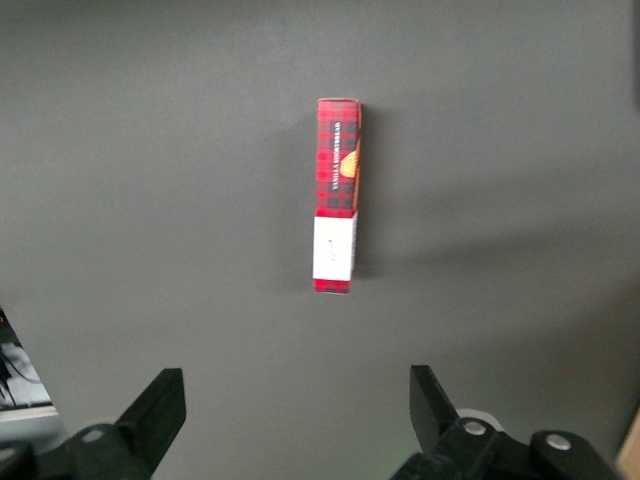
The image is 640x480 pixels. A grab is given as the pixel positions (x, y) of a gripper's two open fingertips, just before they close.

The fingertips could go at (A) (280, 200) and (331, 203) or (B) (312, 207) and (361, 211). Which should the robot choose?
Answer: B

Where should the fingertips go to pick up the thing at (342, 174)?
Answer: [[311, 197], [364, 200]]

